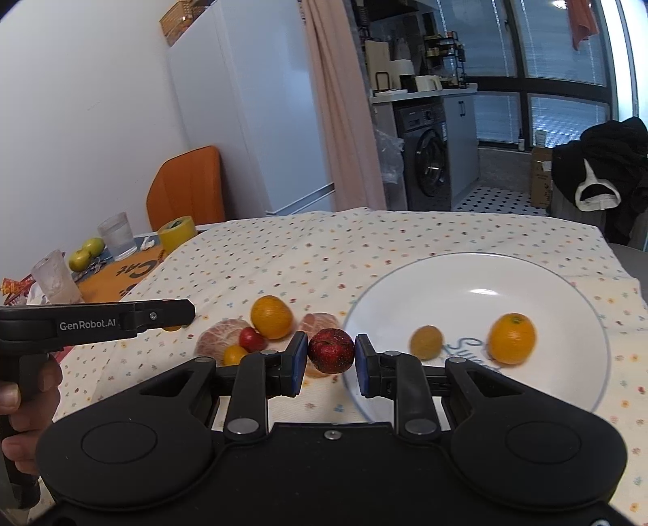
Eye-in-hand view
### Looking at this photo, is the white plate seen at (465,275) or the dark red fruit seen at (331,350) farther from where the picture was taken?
The white plate

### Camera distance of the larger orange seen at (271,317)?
269 mm

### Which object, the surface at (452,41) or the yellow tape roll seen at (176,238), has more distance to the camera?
The surface at (452,41)

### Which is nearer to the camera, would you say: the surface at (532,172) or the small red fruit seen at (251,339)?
The small red fruit seen at (251,339)

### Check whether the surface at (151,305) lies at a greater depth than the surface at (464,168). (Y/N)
N

